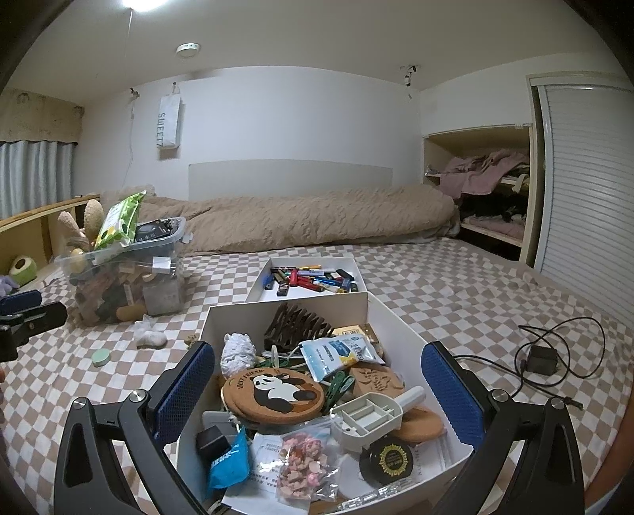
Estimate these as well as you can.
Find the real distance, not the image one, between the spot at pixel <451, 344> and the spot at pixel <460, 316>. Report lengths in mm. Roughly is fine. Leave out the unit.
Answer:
125
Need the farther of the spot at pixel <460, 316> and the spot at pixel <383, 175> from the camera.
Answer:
spot at pixel <383, 175>
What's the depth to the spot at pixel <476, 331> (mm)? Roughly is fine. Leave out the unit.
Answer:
448
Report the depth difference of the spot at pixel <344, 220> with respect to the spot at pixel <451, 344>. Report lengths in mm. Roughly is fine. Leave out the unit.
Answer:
588
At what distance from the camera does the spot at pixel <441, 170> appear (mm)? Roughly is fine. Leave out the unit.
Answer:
1369
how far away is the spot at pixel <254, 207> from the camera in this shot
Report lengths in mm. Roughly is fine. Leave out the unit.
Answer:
1058
